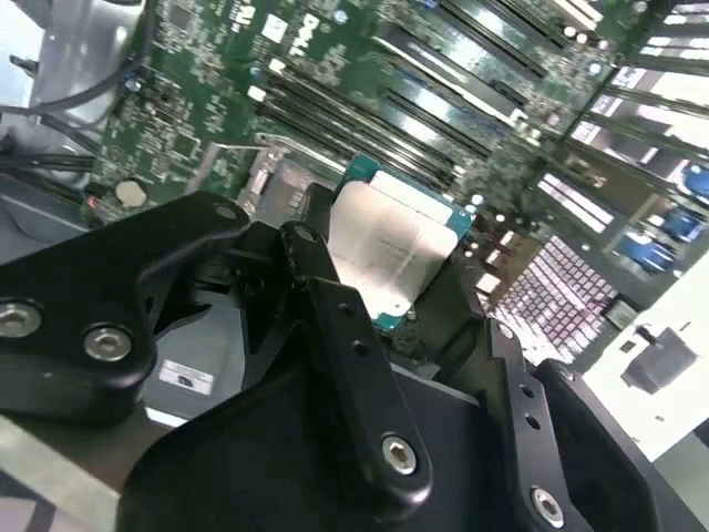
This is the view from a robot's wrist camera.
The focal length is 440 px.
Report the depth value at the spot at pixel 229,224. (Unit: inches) 4.0 inches, roughly.
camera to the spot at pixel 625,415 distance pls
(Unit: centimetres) Looks like 49.7 centimetres.
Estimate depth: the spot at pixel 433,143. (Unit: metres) I'd say 0.314 metres.
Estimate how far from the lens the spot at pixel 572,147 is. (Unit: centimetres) 30.3 centimetres or so.
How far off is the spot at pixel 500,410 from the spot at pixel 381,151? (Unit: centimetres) Close to 25.3 centimetres.
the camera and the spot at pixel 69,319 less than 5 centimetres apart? No
